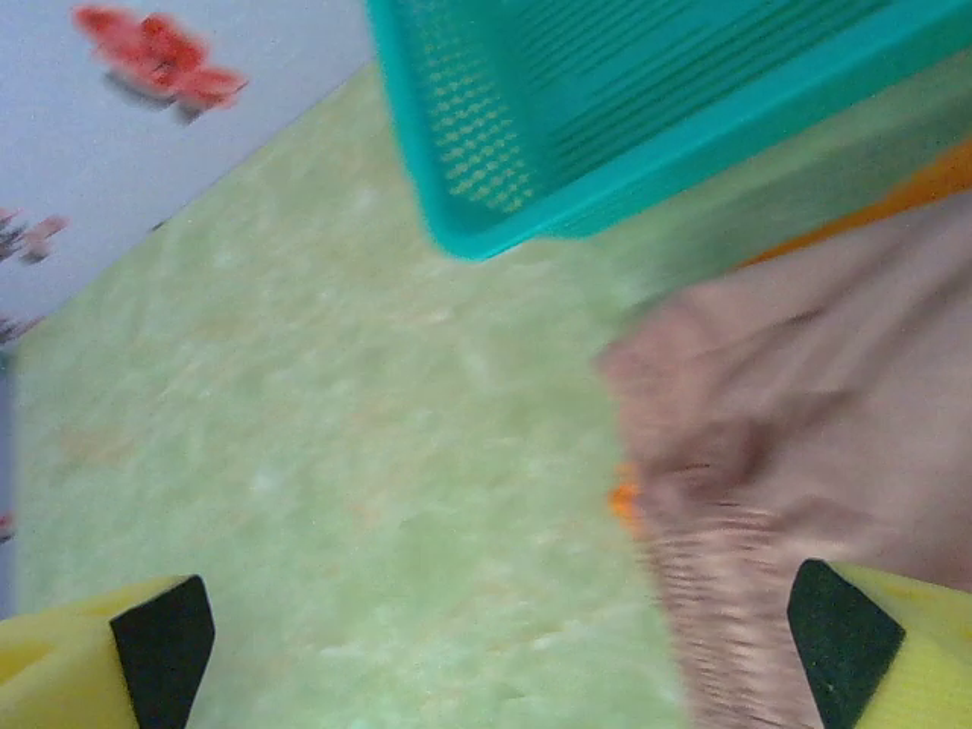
Question: The pink-brown shorts seen at (828, 441): nearer than 9 cm to the end effector's fingertips? (Y/N)
Answer: N.

Question: The basket seen at (608, 107): nearer than 45 cm to the end effector's fingertips? (Y/N)
Answer: Y.

